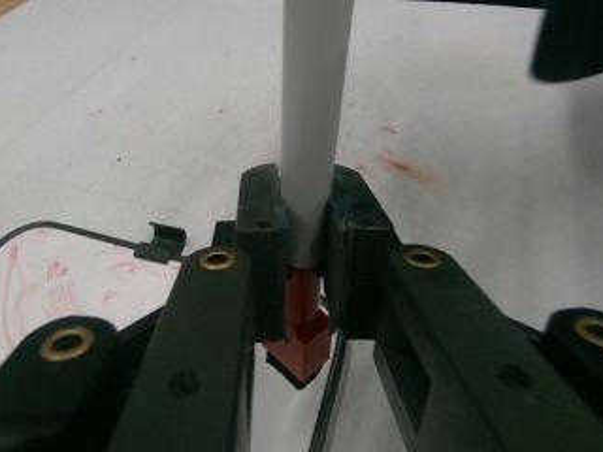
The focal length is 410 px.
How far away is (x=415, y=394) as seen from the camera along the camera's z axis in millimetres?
74

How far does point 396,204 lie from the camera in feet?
0.985

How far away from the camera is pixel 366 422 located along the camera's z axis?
0.210m

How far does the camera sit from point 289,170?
9.7cm

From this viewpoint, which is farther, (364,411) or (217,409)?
(364,411)

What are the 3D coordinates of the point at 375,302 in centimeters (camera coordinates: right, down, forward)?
(1.6, 1.6, 8.8)

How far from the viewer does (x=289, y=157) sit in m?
0.095

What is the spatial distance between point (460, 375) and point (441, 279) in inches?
0.83

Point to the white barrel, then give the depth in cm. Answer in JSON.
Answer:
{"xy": [313, 113], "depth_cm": 8.7}

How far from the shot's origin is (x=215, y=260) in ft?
0.265

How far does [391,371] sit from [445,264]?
0.024 meters

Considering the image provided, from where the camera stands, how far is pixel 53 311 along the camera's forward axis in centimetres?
23.4

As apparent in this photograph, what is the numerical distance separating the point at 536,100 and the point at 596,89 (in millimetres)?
62

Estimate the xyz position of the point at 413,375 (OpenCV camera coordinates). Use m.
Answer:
(0.021, 0.028, 0.077)

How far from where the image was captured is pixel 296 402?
212 millimetres

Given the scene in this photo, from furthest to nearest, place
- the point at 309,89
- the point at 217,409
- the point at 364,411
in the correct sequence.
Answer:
the point at 364,411
the point at 309,89
the point at 217,409

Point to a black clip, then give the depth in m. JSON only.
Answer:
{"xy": [161, 243], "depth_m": 0.271}

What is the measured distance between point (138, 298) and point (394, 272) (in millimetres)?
206

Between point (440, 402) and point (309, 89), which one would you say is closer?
point (440, 402)
